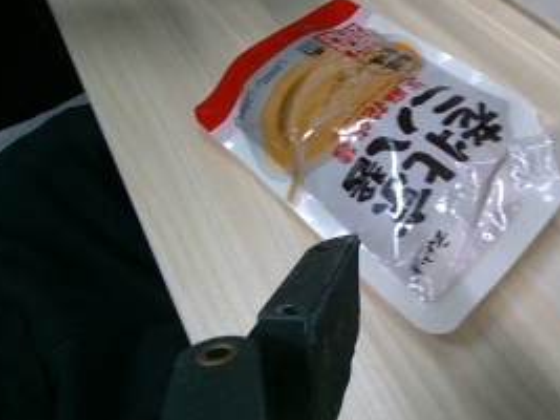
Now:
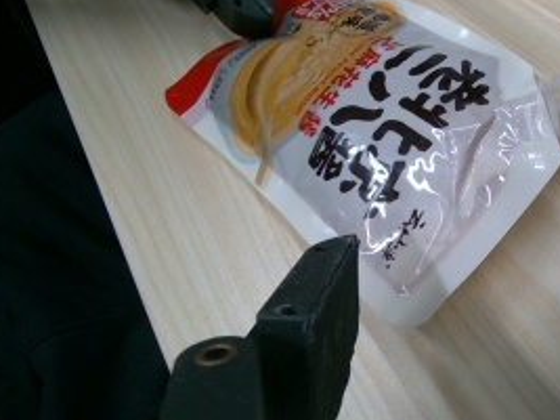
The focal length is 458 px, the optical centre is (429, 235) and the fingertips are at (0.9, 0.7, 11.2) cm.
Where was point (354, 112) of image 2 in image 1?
[385, 143]
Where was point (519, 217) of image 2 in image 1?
[530, 241]
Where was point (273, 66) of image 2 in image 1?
[305, 94]
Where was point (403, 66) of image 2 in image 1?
[427, 104]
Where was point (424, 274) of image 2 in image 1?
[449, 288]
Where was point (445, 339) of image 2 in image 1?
[468, 347]
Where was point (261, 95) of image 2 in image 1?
[293, 121]
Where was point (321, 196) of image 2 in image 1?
[353, 215]
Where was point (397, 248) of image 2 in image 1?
[424, 264]
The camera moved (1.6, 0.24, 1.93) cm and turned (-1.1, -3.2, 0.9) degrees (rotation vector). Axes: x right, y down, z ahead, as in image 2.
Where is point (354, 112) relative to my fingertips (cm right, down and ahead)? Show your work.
Match in image 1: (385, 143)
Lens distortion: small
With the camera's turn undone = (385, 143) rotated by (1.1, 3.2, -0.9) degrees = (409, 135)
Shift in x = 409 - 354 = 55 px
Pixels from centre = 409 - 429 = -20 px
Depth = (focal length * move right - pixels from centre * move ahead) / shift = (458 * 1.6 - (-20) * 1.93) / 55 = (732.8 - (-38.6)) / 55 = 771.4 / 55 = 14.0 cm
Right of the camera = (x - centre x) * depth / focal length = (354 - 429) * 14.0 / 458 = -2.3 cm
Down from the camera = (y - centre y) * depth / focal length = (112 - 235) * 14.0 / 458 = -3.8 cm
Offset = (right, down, depth) - fingertips = (-2.3, -3.8, 14.0) - (0.9, 0.7, 11.2) = (-3.2, -4.5, 2.8) cm
Would closing now pinch that exact spot? no
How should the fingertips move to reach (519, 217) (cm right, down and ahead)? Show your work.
Match in image 1: (530, 241)
Lens distortion: small
With the camera's turn undone = (530, 241) rotated by (1.1, 3.2, -0.9) degrees = (557, 230)
Shift in x = 557 - 519 = 38 px
Pixels from centre = 557 - 429 = 128 px
Depth = (focal length * move right - pixels from centre * move ahead) / shift = (458 * 1.6 - 128 * 1.93) / 38 = (732.8 - 247.04) / 38 = 485.76 / 38 = 12.8 cm
Right of the camera = (x - centre x) * depth / focal length = (519 - 429) * 12.8 / 458 = 2.5 cm
Down from the camera = (y - centre y) * depth / focal length = (217 - 235) * 12.8 / 458 = -0.5 cm
Offset = (right, down, depth) - fingertips = (2.5, -0.5, 12.8) - (0.9, 0.7, 11.2) = (1.6, -1.2, 1.6) cm
Would closing now pinch that exact spot? no
